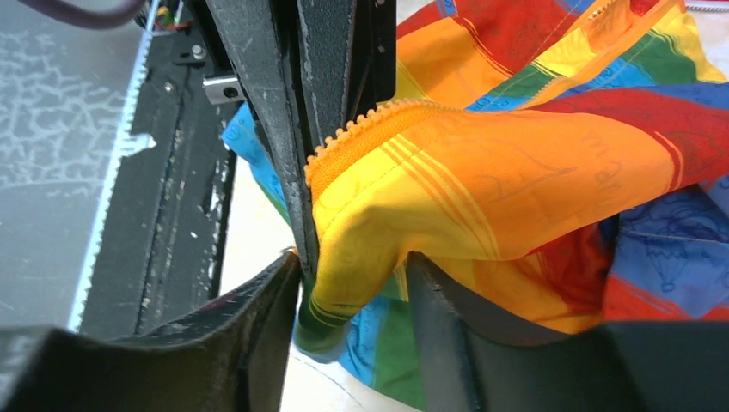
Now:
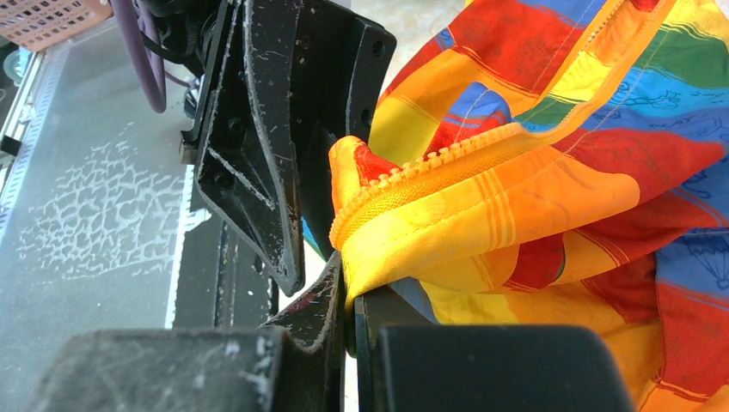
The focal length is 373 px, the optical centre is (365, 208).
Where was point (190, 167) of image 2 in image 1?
[135, 84]
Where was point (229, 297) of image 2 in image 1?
[168, 236]
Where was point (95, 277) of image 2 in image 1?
[1, 191]
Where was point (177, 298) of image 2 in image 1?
[104, 229]
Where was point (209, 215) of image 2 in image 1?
[153, 143]
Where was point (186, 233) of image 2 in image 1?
[122, 159]
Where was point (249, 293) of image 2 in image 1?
[192, 234]
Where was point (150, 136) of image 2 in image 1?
[85, 37]
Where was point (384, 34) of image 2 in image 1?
moved
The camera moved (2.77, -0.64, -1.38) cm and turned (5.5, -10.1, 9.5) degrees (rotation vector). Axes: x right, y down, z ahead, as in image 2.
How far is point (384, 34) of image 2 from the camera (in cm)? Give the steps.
In image 1: it moved, so can't triangulate
Estimated depth ≈ 17.5 cm
